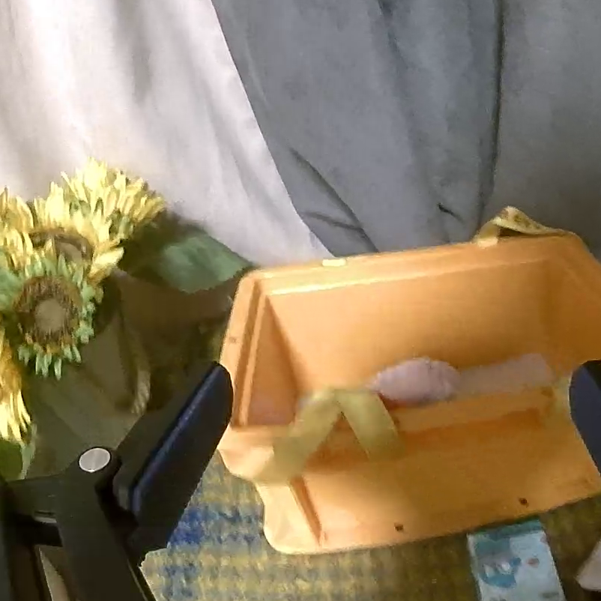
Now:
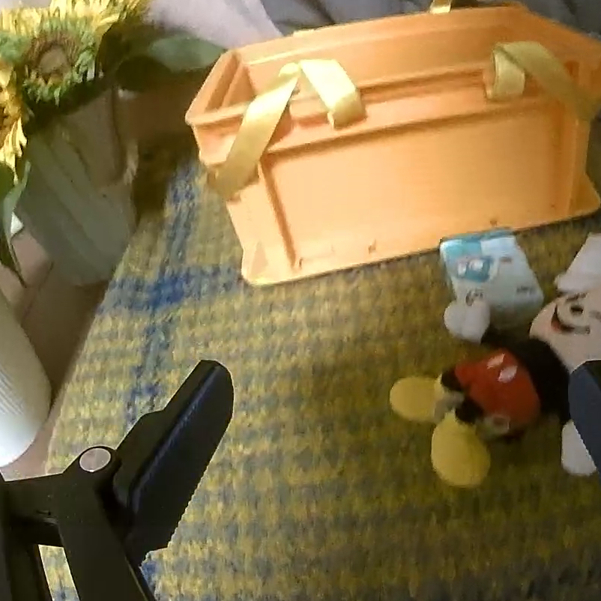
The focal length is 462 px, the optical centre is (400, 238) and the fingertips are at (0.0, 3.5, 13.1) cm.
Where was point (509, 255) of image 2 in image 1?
[537, 556]
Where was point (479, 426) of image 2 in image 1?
out of view
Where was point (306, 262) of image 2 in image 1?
[332, 534]
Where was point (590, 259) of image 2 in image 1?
out of view
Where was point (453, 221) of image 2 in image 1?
[482, 502]
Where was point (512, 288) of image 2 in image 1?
[536, 594]
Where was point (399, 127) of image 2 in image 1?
[440, 449]
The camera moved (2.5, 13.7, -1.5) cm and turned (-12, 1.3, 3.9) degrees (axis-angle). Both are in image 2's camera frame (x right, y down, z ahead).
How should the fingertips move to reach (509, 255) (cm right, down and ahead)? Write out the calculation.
In image 1: (537, 556)
Lens distortion: too large to triangulate
Depth ≈ 29.6 cm
Right of the camera ≈ 7.2 cm
Down from the camera ≈ 1.1 cm
From the fingertips = (right, down, depth) − fingertips = (7.2, 1.1, 29.6) − (0.0, 3.5, 13.1) = (7.2, -2.4, 16.5) cm
Between the fingers? no
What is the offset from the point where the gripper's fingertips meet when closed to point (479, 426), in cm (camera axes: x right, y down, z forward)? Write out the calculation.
In image 1: out of view, so can't triangulate
Depth ≈ 20.3 cm
Right of the camera ≈ 3.7 cm
Down from the camera ≈ 8.8 cm
From the fingertips = (right, down, depth) − fingertips = (3.7, 8.8, 20.3) − (0.0, 3.5, 13.1) = (3.7, 5.3, 7.2) cm
Between the fingers? no
